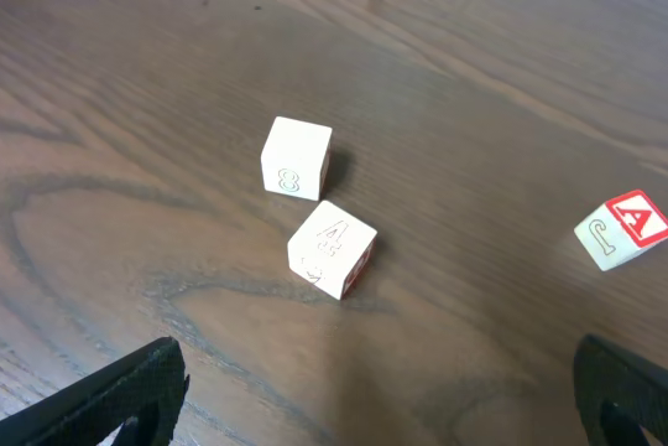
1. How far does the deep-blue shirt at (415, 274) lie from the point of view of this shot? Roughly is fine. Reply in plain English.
There isn't a deep-blue shirt in this view.
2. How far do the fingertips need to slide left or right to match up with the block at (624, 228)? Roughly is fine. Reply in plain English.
The left/right gap between the gripper fingers and the block at (624, 228) measures 13 cm right.
